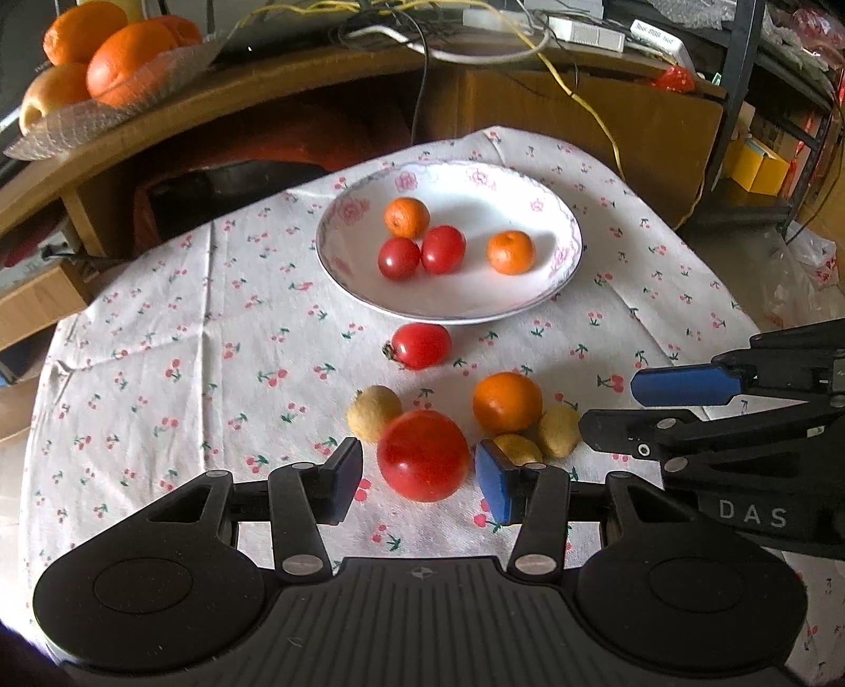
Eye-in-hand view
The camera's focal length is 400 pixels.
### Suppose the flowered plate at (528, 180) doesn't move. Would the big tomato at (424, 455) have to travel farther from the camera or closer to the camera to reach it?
Farther.

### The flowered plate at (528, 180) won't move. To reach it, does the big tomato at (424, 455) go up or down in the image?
Up.

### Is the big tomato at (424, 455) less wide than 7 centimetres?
Yes.

